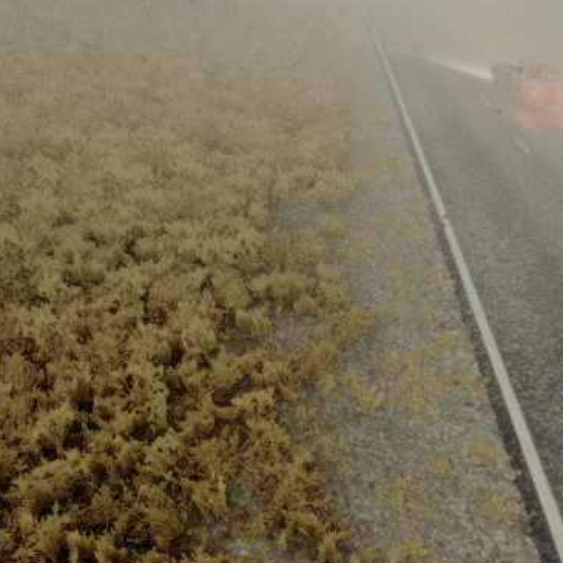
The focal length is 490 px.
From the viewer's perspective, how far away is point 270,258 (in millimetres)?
8171

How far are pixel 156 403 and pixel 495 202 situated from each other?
370 inches

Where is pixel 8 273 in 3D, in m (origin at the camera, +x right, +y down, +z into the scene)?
(-3.53, -0.03, 7.16)

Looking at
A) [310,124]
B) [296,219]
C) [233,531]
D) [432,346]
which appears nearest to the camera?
[233,531]

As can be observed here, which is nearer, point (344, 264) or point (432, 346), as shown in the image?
point (432, 346)

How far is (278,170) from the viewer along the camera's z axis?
450 inches

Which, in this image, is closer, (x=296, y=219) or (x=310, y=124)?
(x=296, y=219)

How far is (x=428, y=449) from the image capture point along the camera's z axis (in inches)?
221

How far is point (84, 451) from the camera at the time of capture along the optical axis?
5.30 meters

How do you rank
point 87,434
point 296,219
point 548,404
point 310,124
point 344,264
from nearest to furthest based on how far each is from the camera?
point 87,434
point 548,404
point 344,264
point 296,219
point 310,124

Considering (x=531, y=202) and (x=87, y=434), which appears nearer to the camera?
(x=87, y=434)

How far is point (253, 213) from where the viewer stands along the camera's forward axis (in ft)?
31.8

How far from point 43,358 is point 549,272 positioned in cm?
853

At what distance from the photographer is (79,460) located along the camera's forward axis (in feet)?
16.9

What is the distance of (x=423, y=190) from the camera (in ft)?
39.6

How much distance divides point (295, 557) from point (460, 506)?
6.35 feet

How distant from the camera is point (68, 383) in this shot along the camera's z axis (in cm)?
581

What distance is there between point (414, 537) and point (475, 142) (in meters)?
13.4

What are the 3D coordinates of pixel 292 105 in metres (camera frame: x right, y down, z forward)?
(0.40, -4.60, 14.10)

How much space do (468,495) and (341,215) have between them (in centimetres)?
670

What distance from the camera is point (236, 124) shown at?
1329cm

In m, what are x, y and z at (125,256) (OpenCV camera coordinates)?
(-2.42, -0.32, 8.44)
